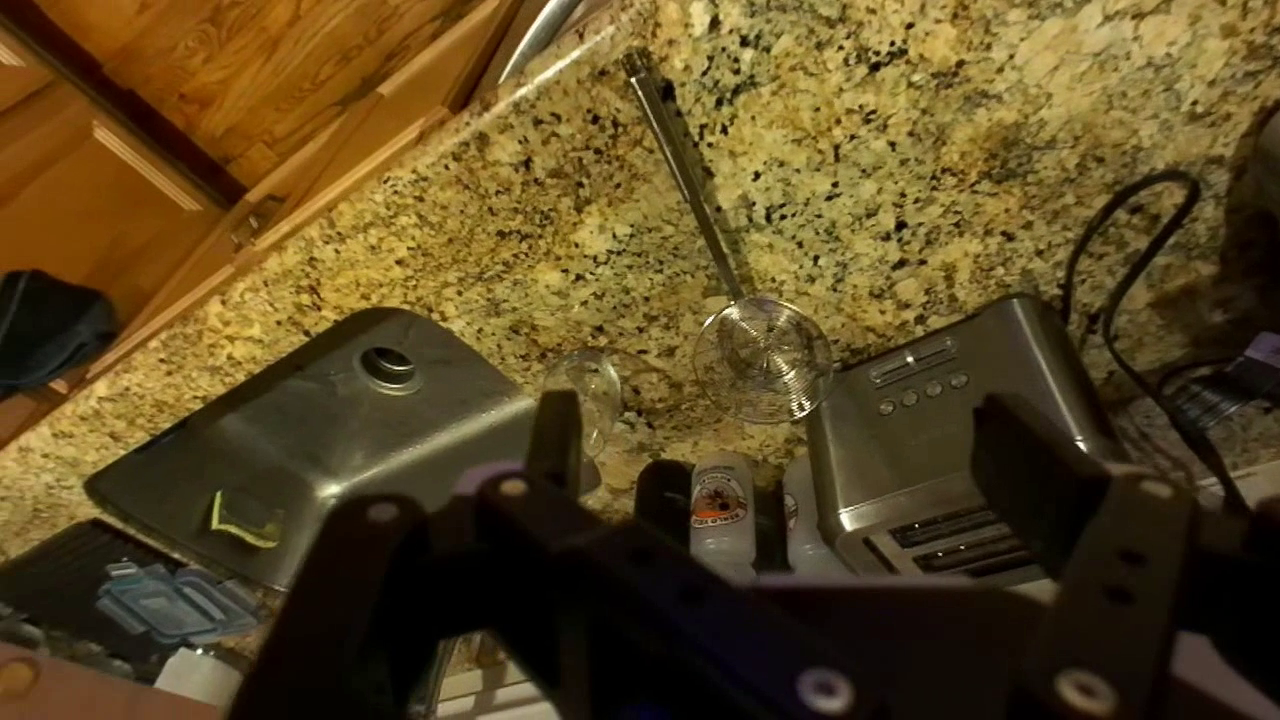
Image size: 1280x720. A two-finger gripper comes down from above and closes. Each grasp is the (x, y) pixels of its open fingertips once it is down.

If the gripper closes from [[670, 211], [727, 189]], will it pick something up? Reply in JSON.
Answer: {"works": true}

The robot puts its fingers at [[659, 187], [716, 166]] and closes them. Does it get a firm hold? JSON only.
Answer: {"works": true}

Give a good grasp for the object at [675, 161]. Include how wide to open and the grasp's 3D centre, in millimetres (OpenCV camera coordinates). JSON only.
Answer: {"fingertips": [[677, 202], [715, 188]], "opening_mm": 36, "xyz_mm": [46, -149, 658]}

